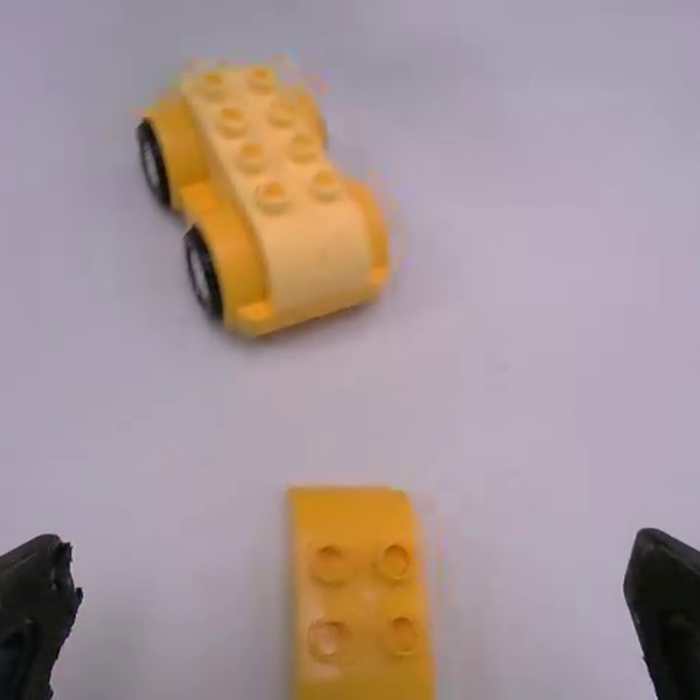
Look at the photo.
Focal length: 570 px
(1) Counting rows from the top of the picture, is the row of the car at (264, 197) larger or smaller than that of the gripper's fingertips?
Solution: Smaller.
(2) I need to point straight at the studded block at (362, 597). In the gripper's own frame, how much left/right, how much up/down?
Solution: 0.3 cm to the right, 3.5 cm down.
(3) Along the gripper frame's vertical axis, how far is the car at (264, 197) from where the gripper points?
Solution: 4.3 cm up.
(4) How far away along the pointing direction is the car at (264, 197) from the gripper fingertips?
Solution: Approximately 9.1 cm.
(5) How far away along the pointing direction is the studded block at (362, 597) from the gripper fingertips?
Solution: Approximately 2.4 cm.
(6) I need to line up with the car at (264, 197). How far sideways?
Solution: 2.4 cm to the left.
